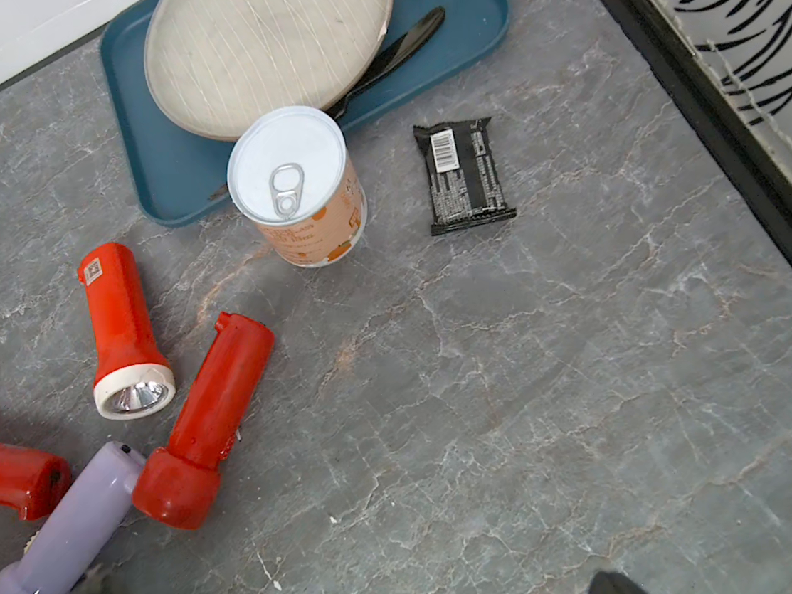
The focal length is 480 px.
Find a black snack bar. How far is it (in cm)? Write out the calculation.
Location: (464, 176)
Edge pixels: (455, 121), (474, 225)
Apparent span = sqrt((474 - 455)^2 + (225 - 121)^2) = 106 px
True span: about 6.9 cm
Depth = focal length * true span / apparent span = 480 * 6.9 / 106 = 31.2 cm
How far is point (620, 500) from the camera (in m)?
0.26
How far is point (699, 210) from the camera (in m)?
0.28
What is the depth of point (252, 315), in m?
0.34
